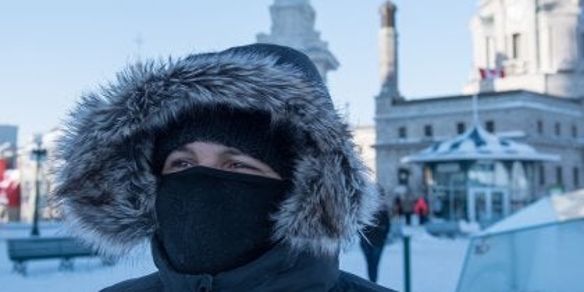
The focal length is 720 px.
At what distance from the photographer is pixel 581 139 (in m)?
58.4

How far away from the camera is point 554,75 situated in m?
63.4

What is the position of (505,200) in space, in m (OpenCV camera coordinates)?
(10.43, 2.68, 36.19)

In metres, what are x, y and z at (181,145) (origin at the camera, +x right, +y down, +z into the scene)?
(-0.36, 0.00, 2.35)

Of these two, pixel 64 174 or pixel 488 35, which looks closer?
pixel 64 174

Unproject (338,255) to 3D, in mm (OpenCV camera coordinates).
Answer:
(141, 333, 2236)

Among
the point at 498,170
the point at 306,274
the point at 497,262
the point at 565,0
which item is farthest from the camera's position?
the point at 565,0

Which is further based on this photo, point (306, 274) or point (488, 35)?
point (488, 35)

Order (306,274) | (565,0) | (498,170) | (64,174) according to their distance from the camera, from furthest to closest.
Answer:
(565,0)
(498,170)
(64,174)
(306,274)

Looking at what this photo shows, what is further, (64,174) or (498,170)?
(498,170)

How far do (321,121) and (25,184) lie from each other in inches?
2686

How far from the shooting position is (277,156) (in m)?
2.34

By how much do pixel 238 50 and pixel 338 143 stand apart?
469mm

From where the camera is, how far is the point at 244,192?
2224mm

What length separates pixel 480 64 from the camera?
69.5 meters

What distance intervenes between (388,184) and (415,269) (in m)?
41.3

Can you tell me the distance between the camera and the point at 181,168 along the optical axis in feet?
7.71

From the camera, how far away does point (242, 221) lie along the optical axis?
2.21 m

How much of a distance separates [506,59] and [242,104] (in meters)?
67.8

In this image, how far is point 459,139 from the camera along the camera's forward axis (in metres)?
36.1

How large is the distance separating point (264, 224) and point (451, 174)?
37145 mm

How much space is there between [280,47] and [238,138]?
386mm

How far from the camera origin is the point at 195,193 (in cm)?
220
